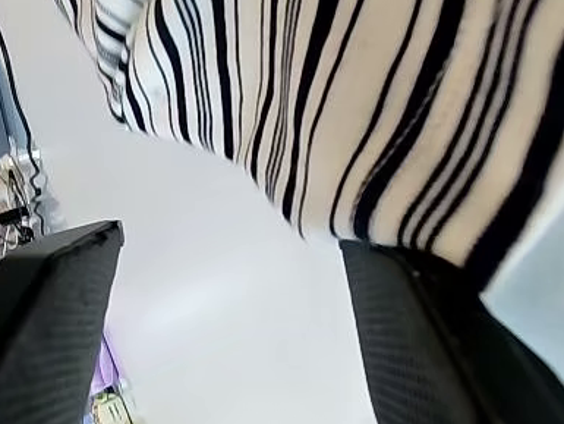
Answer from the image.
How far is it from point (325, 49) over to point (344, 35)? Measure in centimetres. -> 0.5 centimeters
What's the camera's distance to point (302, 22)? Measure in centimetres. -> 9.4 centimeters
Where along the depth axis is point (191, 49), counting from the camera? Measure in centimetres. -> 13.7 centimeters
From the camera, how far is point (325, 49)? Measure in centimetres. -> 8.9 centimeters
